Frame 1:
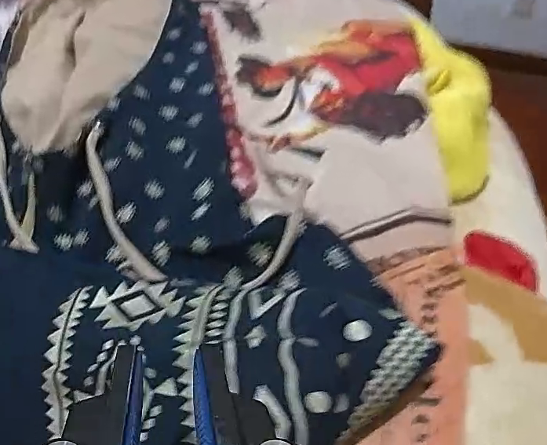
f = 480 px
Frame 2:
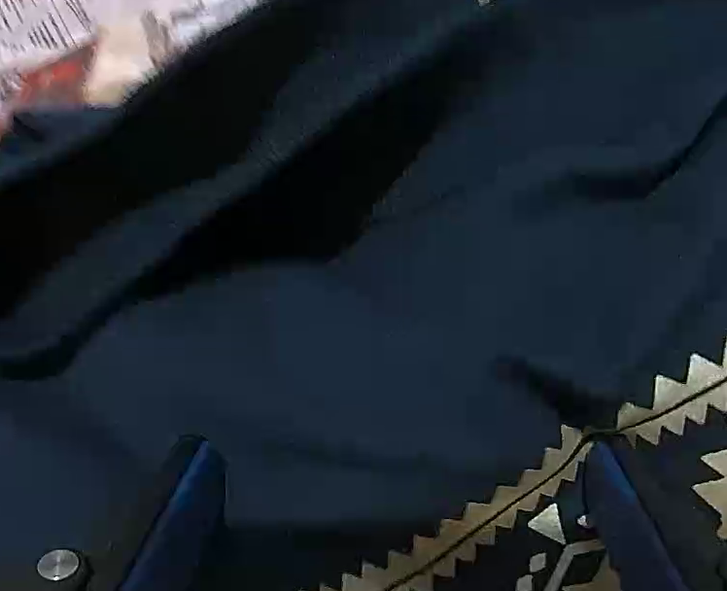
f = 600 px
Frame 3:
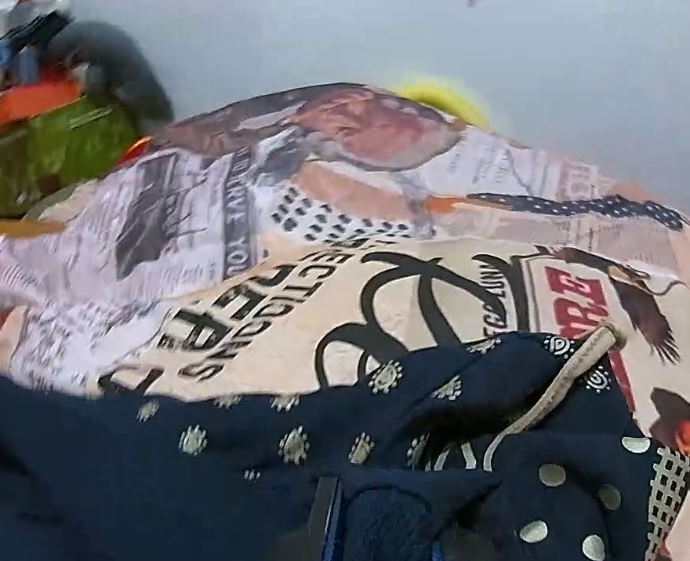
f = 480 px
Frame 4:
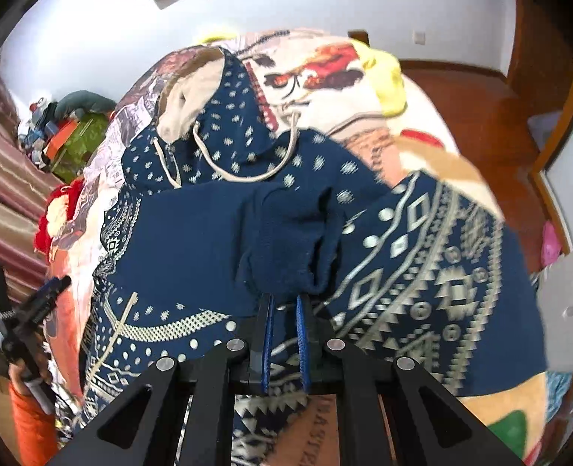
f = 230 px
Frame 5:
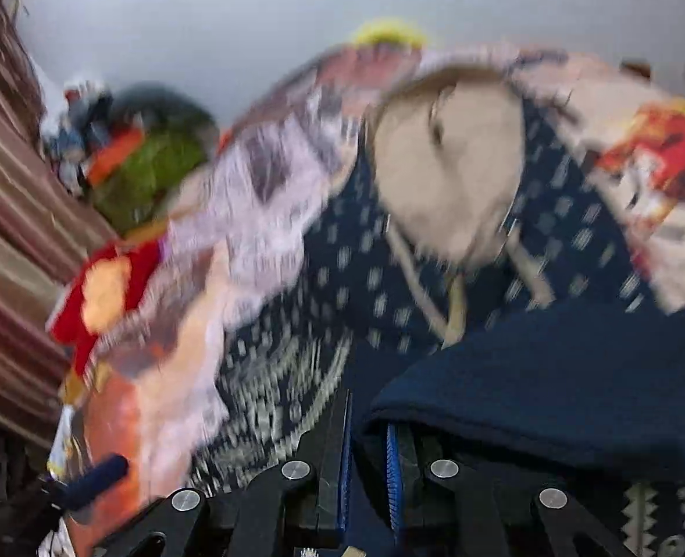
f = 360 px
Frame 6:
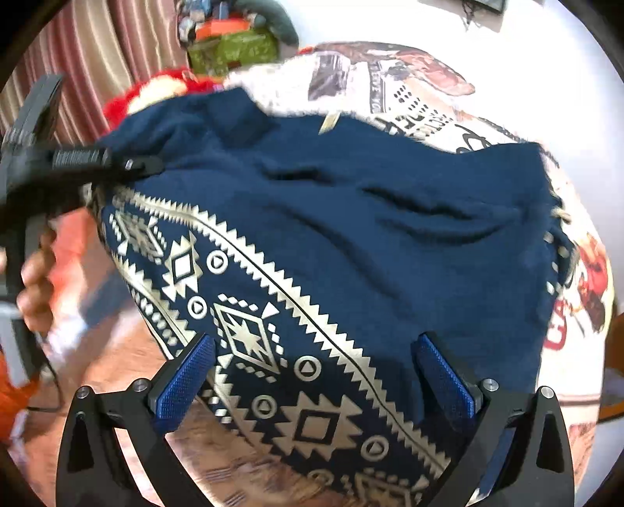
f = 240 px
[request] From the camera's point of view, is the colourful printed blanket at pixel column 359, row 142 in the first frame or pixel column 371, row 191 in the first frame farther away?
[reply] the colourful printed blanket at pixel column 359, row 142 in the first frame
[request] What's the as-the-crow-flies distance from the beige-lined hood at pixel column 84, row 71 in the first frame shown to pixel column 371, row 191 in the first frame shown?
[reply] about 21.3 cm
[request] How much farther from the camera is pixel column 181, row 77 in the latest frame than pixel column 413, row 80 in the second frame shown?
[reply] 21.7 cm
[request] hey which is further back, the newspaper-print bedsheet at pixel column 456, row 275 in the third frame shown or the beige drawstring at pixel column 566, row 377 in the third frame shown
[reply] the newspaper-print bedsheet
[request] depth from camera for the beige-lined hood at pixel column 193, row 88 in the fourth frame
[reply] about 28.8 cm
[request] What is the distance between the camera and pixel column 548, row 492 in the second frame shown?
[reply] about 10.6 cm
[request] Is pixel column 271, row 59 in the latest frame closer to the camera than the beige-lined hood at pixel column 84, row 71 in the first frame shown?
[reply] no
